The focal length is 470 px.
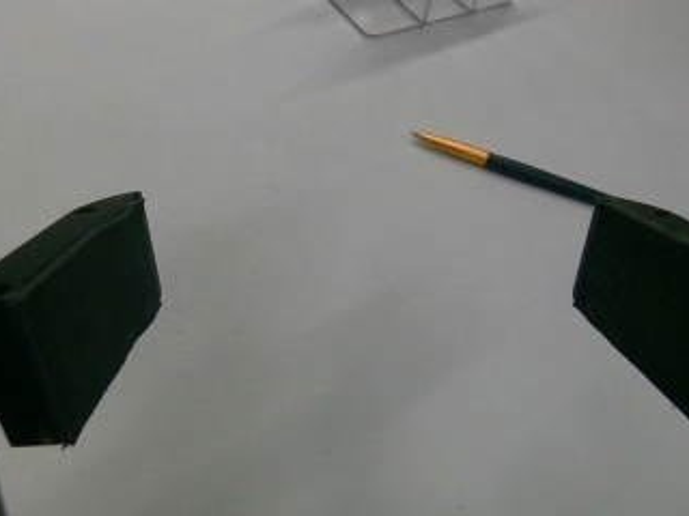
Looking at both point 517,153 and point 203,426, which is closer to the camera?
point 203,426

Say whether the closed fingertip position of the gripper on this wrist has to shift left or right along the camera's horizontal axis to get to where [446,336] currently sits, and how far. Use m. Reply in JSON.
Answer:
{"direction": "right", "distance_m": 0.037}

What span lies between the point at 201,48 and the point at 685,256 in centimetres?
26.8

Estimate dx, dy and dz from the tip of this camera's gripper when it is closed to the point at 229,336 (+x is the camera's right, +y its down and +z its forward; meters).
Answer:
(-0.047, 0.034, 0.068)

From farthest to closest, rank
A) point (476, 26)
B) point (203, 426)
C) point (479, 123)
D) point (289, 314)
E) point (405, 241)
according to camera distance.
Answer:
point (476, 26) > point (479, 123) > point (405, 241) > point (289, 314) > point (203, 426)

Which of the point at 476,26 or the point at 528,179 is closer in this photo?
the point at 528,179

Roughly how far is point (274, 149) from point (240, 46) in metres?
0.088

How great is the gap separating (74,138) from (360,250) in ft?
0.484

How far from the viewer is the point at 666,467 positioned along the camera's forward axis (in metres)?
0.166

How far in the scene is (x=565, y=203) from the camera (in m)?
0.231

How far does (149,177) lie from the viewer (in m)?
0.213

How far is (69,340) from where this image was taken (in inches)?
2.66

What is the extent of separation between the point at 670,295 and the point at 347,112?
20.1 cm

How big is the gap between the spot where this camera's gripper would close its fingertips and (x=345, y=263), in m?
0.091

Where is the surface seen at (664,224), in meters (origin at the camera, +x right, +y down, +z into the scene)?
(0.054, -0.006, 0.078)

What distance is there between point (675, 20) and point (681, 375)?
38.4 centimetres

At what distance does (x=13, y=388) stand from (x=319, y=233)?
15.1 centimetres

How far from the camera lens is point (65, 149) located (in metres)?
0.217

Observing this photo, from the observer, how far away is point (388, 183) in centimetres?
22.6

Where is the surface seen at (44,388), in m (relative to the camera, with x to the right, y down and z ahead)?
(-0.041, 0.018, 0.063)

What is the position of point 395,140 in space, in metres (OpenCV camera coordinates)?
(0.026, -0.061, 0.243)

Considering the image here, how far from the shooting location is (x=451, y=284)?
0.198 metres

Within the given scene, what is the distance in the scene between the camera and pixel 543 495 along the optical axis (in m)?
0.156

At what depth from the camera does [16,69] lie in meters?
0.243

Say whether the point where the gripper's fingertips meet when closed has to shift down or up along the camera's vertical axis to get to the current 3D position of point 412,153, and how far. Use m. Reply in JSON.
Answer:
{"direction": "up", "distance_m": 0.049}

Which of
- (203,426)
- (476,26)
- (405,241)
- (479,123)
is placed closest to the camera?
(203,426)

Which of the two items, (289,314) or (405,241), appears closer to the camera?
(289,314)
